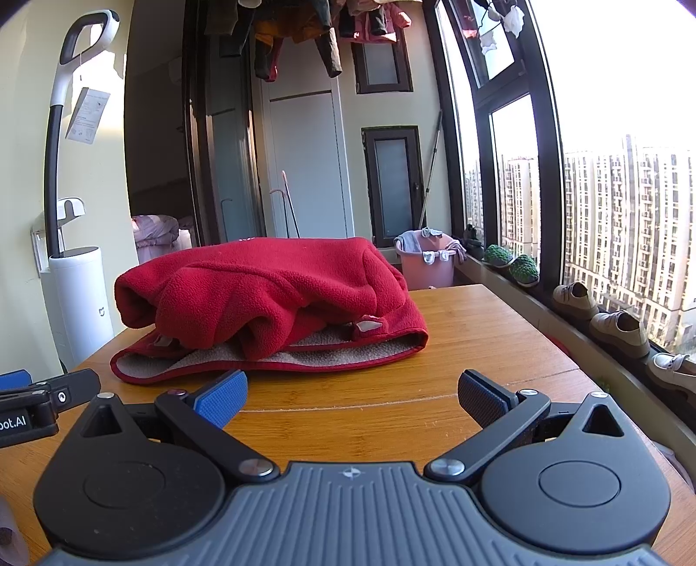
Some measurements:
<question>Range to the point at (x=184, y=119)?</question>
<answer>About 135.7 cm.</answer>
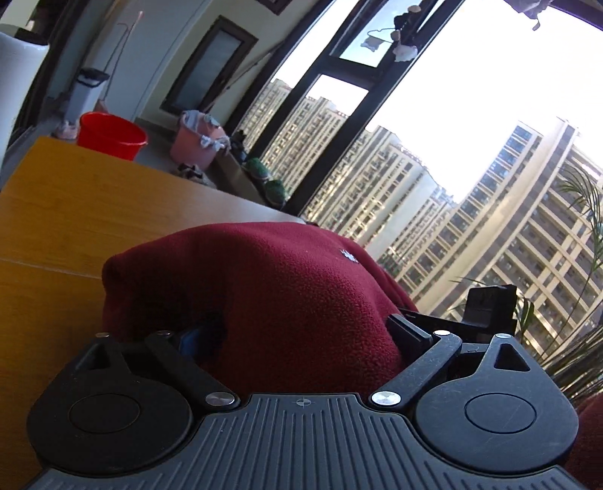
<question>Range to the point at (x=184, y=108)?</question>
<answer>About 208.9 cm.</answer>
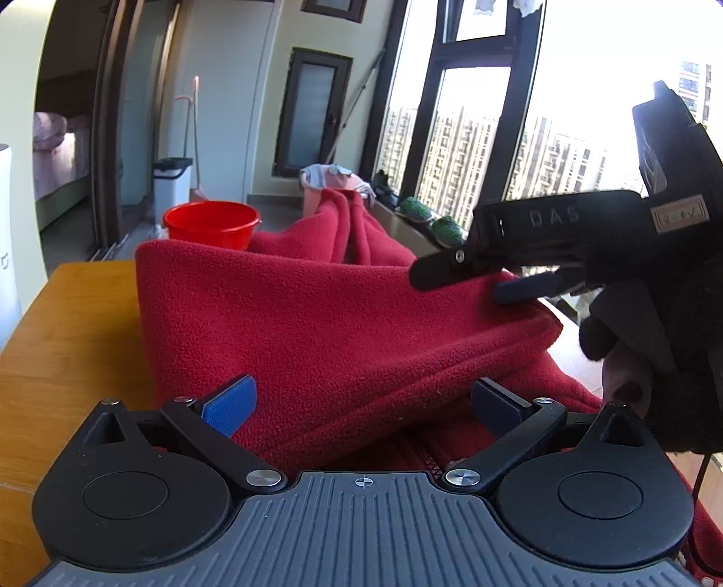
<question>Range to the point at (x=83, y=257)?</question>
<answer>About 112.1 cm.</answer>
